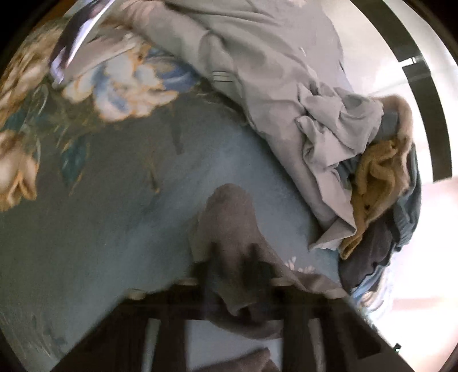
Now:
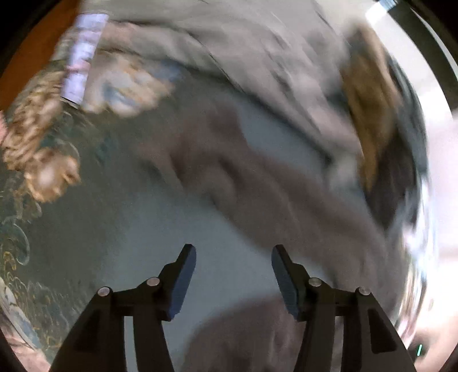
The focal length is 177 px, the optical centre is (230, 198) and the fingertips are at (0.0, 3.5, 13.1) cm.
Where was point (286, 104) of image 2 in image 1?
[298, 160]
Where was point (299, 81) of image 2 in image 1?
[323, 142]
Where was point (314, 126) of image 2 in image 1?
[318, 194]
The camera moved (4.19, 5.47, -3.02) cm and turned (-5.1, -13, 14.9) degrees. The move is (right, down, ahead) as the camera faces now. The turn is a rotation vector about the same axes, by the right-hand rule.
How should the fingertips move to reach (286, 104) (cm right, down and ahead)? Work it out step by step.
In image 1: (298, 160)
Lens distortion: too large to triangulate
Estimated depth ≈ 22.0 cm
Right of the camera ≈ 8.0 cm
Down from the camera ≈ -13.7 cm
Offset = (right, down, depth) - fingertips = (8.0, -13.7, 22.0) - (0.0, 3.5, 13.1) = (8.0, -17.2, 8.9) cm
Between the fingers? no
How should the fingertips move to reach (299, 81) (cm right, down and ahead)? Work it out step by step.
In image 1: (323, 142)
Lens distortion: too large to triangulate
Estimated depth ≈ 20.0 cm
Right of the camera ≈ 10.0 cm
Down from the camera ≈ -17.0 cm
Offset = (right, down, depth) - fingertips = (10.0, -17.0, 20.0) - (0.0, 3.5, 13.1) = (10.0, -20.5, 6.9) cm
Between the fingers? no
